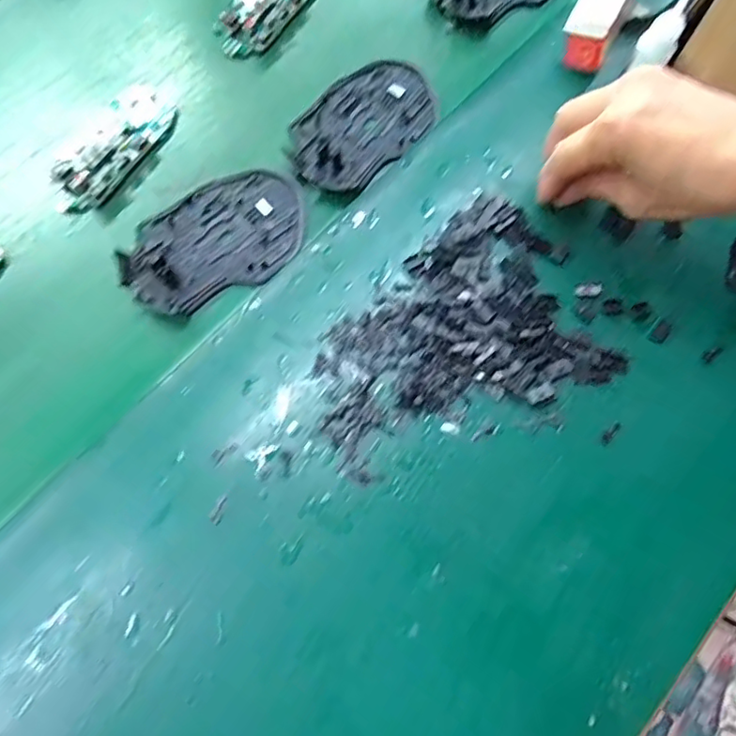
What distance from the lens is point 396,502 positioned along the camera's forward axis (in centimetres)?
30.7

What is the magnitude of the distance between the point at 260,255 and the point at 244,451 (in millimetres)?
119

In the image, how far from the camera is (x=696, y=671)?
0.333 metres

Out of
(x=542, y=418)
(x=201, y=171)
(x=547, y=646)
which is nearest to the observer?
(x=547, y=646)

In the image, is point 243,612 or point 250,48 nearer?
point 243,612

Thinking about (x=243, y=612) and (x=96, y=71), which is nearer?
(x=243, y=612)

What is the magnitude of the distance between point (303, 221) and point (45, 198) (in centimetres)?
15.9

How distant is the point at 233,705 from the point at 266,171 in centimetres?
29.6

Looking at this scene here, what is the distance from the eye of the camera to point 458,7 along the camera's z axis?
0.414 metres

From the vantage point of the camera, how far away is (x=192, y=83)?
397mm

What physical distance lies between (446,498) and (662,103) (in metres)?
0.221

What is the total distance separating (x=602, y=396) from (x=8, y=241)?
1.188 feet

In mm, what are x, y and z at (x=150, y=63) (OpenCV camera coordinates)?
(-148, -208, 402)

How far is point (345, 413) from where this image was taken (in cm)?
31.9

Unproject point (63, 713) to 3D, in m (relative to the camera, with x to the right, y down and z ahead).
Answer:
(-0.140, 0.158, 0.274)

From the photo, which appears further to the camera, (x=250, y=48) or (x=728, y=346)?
(x=250, y=48)

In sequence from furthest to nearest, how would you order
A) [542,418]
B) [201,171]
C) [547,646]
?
[201,171]
[542,418]
[547,646]

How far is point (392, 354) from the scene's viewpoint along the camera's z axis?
0.330 metres

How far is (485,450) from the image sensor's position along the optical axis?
1.035ft

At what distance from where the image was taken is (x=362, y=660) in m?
0.285

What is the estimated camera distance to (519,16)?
1.384 feet

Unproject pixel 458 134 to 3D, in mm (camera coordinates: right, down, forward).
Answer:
(59, -153, 380)

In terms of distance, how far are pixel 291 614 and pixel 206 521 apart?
0.063 m
